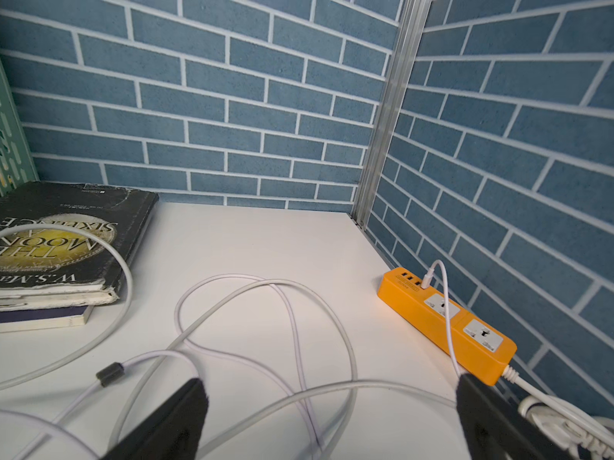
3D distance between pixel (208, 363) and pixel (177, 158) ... 34 cm
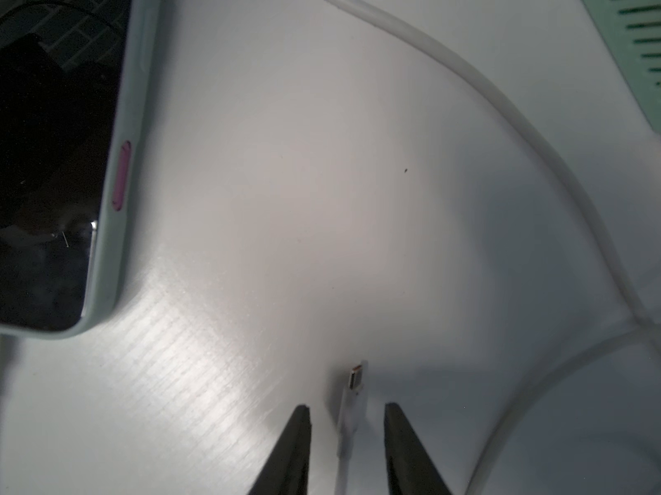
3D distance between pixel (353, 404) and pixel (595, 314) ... 12 cm
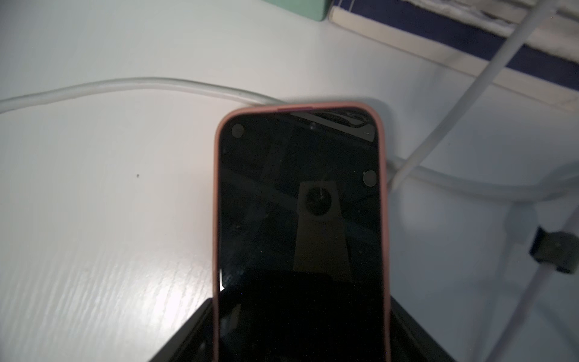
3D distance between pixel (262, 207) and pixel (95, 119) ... 11 cm
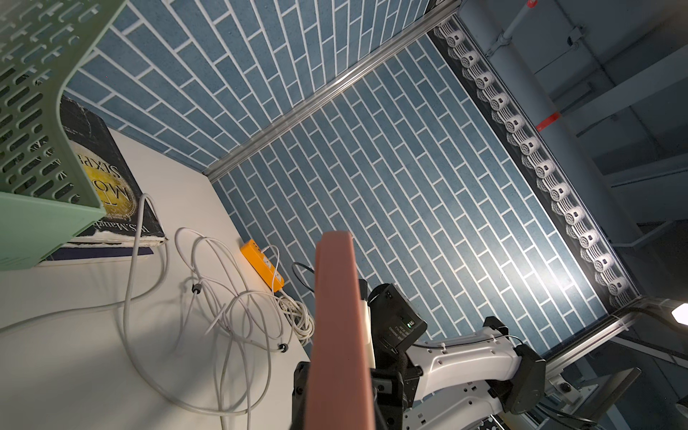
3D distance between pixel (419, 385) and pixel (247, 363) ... 28 cm
